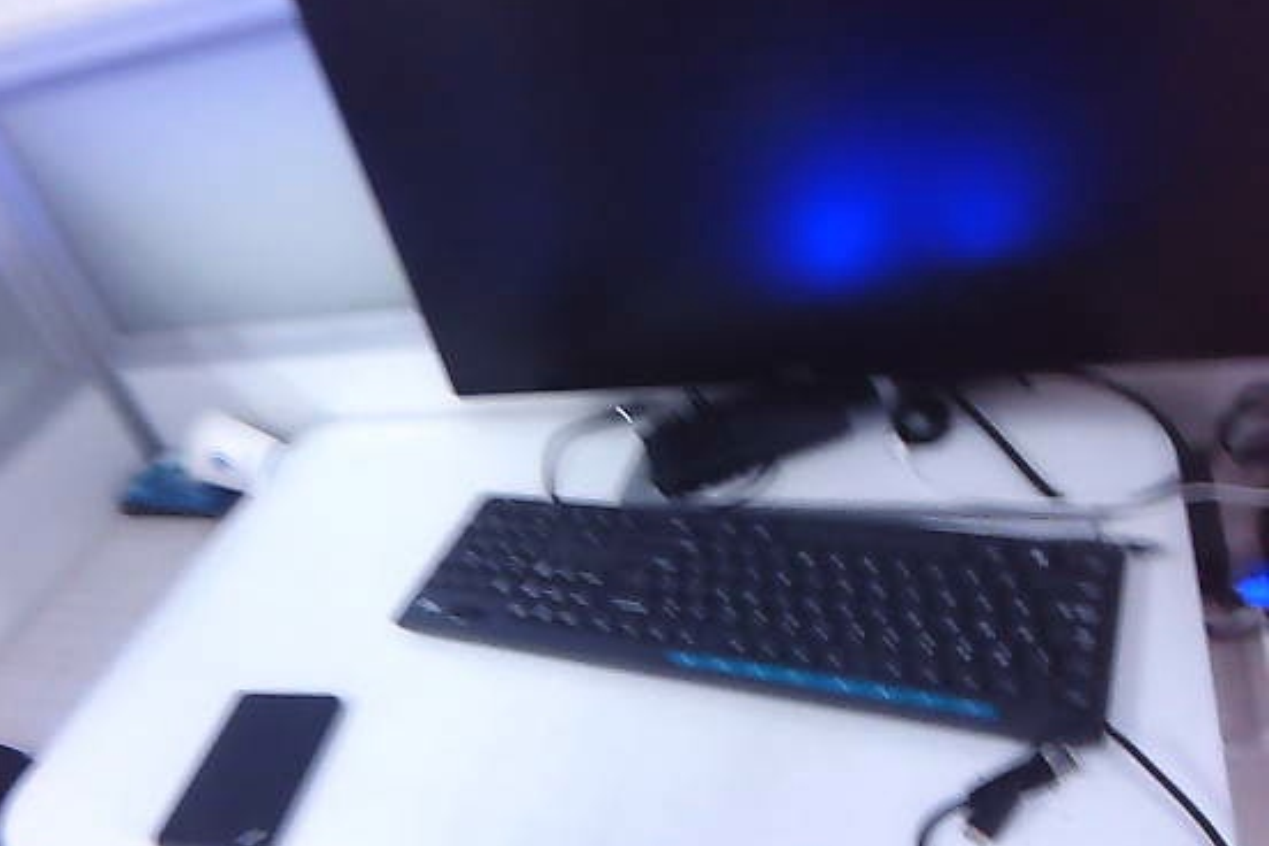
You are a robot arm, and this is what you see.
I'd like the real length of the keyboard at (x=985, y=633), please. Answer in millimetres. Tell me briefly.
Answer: The maximum extent of the keyboard at (x=985, y=633) is roughly 428 millimetres.
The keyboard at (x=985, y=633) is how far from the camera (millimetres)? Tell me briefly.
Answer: Looking through the camera, the keyboard at (x=985, y=633) is about 570 millimetres away.
